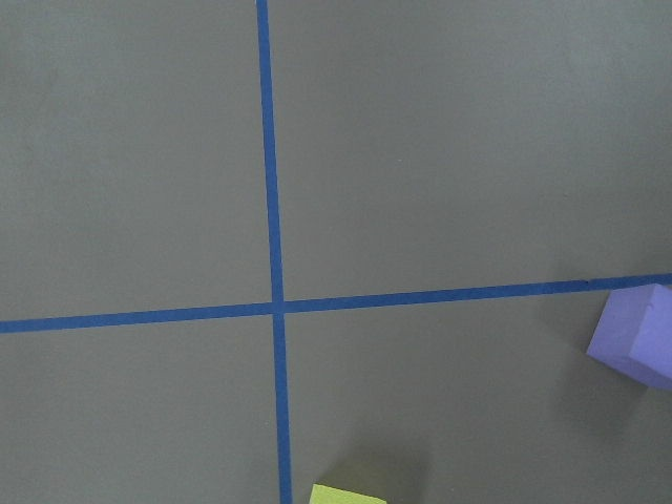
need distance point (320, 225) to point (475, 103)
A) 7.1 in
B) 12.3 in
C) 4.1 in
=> A
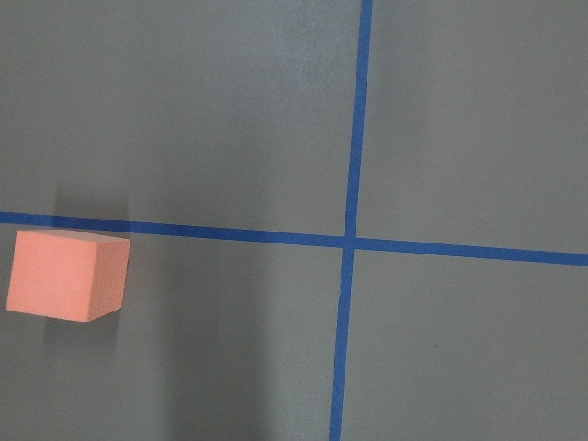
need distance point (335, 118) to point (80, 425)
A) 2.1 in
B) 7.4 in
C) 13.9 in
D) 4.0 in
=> C
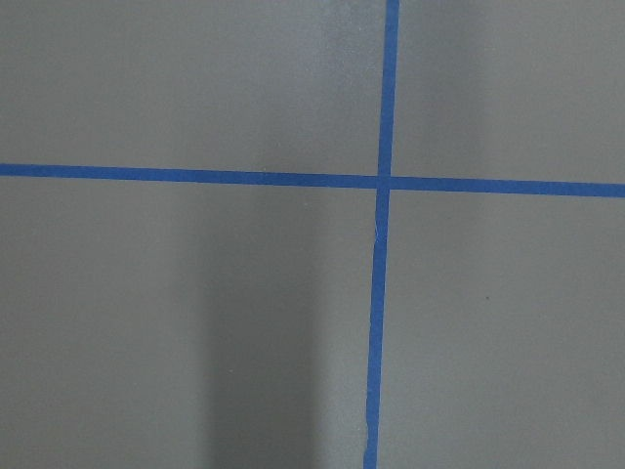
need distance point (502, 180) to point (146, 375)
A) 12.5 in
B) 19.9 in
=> A
